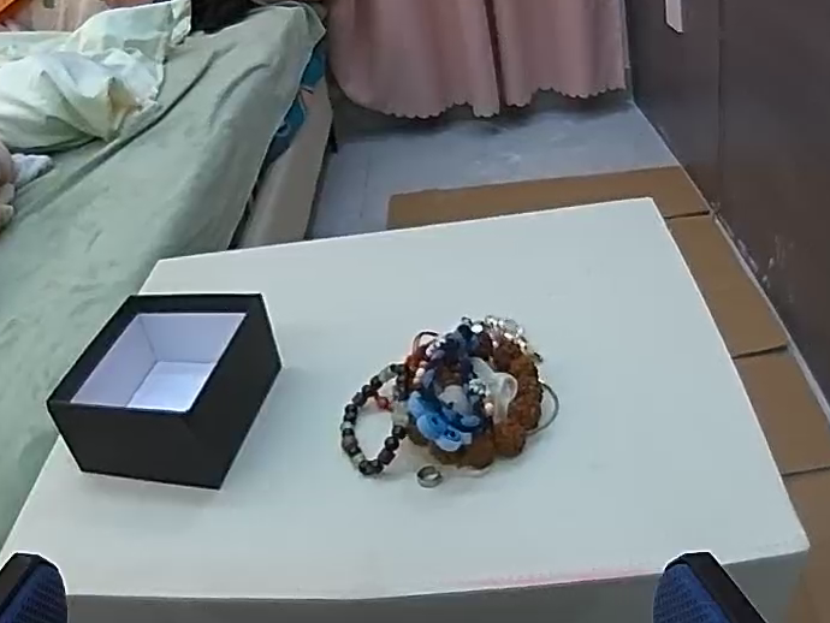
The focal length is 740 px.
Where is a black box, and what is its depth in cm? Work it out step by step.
Pixel: (167, 387)
Endpoints: (71, 370), (265, 396)
Size in the image = √((265 − 71)² + (396 − 370)²) = 196 px
Physical size ≈ 12.7 cm
Distance = focal length × physical size / size in the image = 740 × 12.7 / 196 = 47.9 cm
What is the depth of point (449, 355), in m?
0.423
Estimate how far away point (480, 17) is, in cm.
168.8
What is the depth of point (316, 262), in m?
0.608
